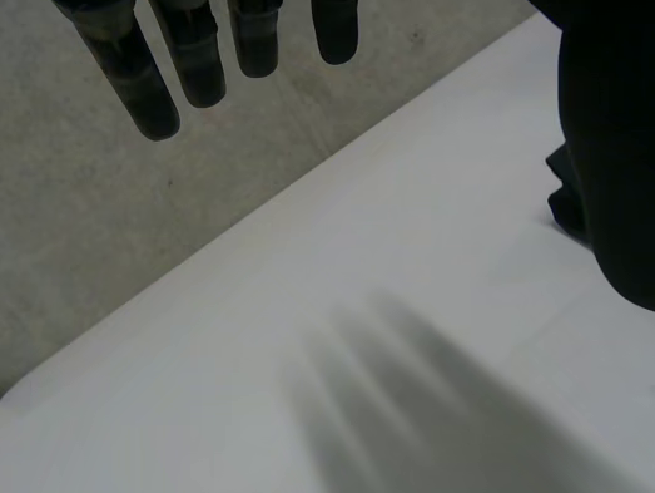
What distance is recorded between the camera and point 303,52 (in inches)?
27.41

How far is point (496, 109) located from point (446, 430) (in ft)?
1.269

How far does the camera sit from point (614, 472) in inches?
6.31

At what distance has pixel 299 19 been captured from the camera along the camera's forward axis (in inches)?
26.91

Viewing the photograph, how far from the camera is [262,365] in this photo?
0.345m

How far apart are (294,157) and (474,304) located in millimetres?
504

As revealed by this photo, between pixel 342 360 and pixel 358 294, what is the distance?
0.065 m

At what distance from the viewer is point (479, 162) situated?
1.377 feet

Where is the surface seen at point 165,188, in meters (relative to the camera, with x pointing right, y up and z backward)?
(-0.222, 0.079, -0.688)

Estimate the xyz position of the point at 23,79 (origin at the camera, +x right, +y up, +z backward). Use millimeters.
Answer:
(-366, 201, -607)

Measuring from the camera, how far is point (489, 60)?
27.25 inches

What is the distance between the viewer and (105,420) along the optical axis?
0.420 m

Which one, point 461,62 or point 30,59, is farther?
point 461,62

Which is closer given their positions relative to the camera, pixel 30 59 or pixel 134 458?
pixel 134 458

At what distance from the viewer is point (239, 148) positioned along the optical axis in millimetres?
704

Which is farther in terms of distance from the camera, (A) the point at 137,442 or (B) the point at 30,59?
(B) the point at 30,59

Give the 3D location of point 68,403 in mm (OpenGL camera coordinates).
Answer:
(-262, -159, -507)

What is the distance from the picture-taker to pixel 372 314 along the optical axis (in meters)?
0.319

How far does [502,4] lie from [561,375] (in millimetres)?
739

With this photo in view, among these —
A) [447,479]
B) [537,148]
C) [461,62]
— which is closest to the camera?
[447,479]

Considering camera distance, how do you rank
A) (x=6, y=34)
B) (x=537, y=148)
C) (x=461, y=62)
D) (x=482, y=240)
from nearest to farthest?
1. (x=482, y=240)
2. (x=537, y=148)
3. (x=6, y=34)
4. (x=461, y=62)

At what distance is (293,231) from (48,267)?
14.16 inches

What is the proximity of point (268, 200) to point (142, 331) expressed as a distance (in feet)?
0.882
